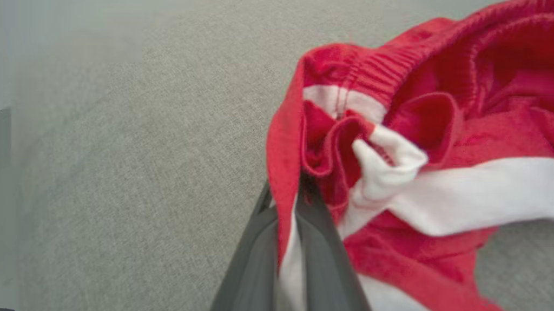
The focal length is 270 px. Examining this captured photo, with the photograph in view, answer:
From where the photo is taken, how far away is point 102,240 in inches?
5.92

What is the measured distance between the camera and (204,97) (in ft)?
0.69

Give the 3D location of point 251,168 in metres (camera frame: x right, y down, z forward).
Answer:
(-0.015, 0.008, 0.164)

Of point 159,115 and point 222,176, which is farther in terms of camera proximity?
point 159,115

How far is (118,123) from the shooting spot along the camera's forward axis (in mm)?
204

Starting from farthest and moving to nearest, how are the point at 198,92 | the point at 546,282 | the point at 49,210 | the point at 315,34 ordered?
the point at 315,34, the point at 198,92, the point at 49,210, the point at 546,282

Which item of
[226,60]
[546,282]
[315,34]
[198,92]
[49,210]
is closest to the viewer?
[546,282]

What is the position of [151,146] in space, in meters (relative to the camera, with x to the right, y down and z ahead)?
(-0.086, -0.007, 0.185)

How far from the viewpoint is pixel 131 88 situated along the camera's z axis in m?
0.23

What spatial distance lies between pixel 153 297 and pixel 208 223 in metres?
0.04

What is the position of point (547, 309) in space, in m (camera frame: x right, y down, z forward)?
(0.114, 0.065, 0.106)

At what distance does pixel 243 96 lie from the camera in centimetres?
20.5

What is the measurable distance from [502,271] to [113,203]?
20.8cm

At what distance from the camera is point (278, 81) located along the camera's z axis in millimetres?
215

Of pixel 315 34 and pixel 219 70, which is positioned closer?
pixel 219 70

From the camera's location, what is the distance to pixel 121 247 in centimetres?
14.6

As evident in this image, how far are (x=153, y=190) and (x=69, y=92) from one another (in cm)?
16.1

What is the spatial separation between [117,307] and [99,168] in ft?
0.31

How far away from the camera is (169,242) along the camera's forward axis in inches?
5.61

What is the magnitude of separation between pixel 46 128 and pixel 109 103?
0.187 ft

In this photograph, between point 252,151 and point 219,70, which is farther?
point 219,70

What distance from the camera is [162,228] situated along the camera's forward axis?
0.15 meters

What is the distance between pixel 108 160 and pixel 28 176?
69 millimetres
